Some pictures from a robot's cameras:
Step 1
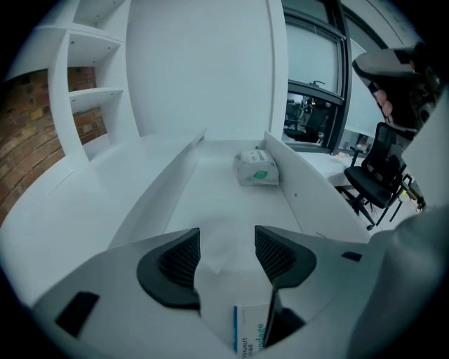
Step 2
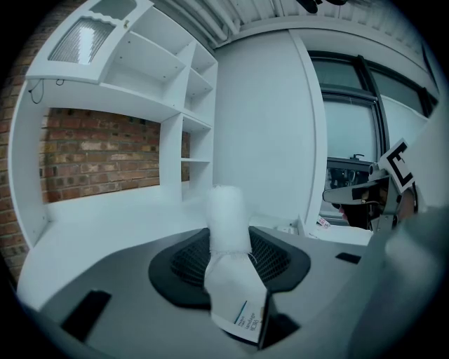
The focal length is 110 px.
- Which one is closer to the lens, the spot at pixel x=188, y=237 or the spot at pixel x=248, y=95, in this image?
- The spot at pixel x=188, y=237.
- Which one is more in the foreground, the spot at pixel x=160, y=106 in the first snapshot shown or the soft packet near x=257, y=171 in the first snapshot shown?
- The soft packet near x=257, y=171 in the first snapshot shown.
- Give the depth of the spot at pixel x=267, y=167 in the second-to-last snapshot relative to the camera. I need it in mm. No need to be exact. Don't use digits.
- Two hundred eighty-two millimetres.
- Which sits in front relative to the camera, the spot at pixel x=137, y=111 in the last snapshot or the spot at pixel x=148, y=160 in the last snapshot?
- The spot at pixel x=137, y=111 in the last snapshot.
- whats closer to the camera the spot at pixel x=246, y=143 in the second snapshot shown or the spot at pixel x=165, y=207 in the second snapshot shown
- The spot at pixel x=165, y=207 in the second snapshot shown.
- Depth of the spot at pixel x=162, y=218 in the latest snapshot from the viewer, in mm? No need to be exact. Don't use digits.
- Three hundred eighty-two millimetres.
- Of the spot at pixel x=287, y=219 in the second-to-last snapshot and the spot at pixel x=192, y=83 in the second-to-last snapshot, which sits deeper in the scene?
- The spot at pixel x=192, y=83 in the second-to-last snapshot.
